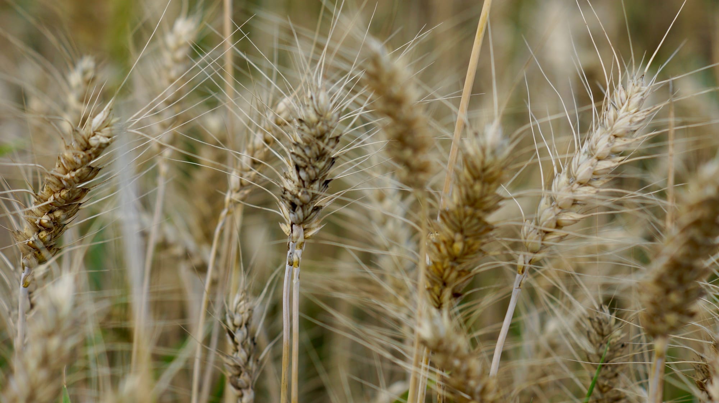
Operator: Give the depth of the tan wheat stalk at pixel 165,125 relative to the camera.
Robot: 32.5 centimeters
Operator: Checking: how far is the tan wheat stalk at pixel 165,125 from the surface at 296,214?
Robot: 14.0 centimeters
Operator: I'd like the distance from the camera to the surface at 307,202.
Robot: 22.2 centimeters
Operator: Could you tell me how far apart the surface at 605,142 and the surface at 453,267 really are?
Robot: 7.5 centimeters
